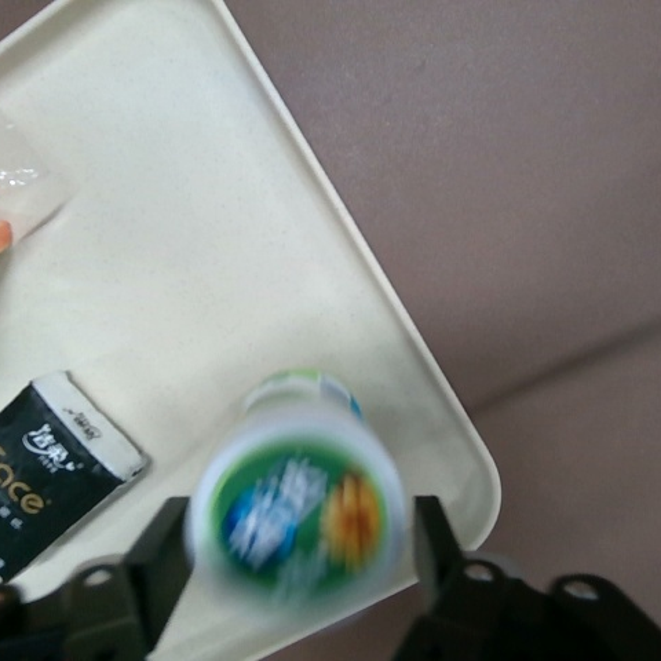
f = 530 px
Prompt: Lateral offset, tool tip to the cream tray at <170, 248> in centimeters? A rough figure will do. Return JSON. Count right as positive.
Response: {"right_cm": -6}

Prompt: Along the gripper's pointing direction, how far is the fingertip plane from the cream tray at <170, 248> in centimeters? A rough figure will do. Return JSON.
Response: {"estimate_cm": 7}

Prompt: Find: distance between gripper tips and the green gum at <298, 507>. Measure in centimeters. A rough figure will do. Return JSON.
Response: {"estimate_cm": 3}

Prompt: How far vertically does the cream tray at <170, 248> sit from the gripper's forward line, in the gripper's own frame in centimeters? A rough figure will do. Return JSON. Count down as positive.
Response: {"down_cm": -8}

